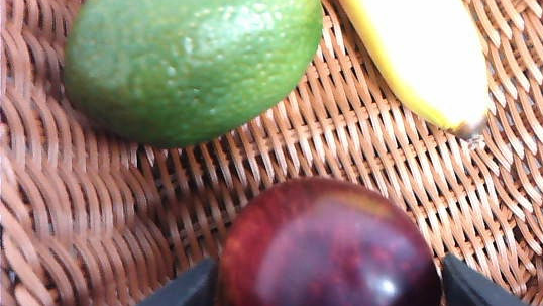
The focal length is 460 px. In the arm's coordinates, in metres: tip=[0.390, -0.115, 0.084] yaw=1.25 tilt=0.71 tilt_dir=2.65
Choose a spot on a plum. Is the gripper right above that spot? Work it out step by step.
Plum: at (328, 285)
Spot straight below the gripper: (334, 269)
Gap right in the image ≈ -0.004 m
Gap up in the image ≈ -0.004 m
Image right, in the arm's axes = (cos(yaw), sin(yaw)) = (cos(1.25), sin(1.25)) = (0.315, 0.949)
Image up, in the arm's axes = (-sin(yaw), cos(yaw)) = (-0.949, 0.315)
Move = gap right × image right + gap up × image up = -0.004 × (0.315, 0.949) + (-0.004) × (-0.949, 0.315) = (0.003, -0.005) m
Target = tip + move = (0.390, -0.115) + (0.003, -0.005) = (0.393, -0.120) m
Length of the move = √(0.003² + (-0.005)²) = 0.006 m
Lined up (within 0.02 m)? 0.006 < 0.02, so yes
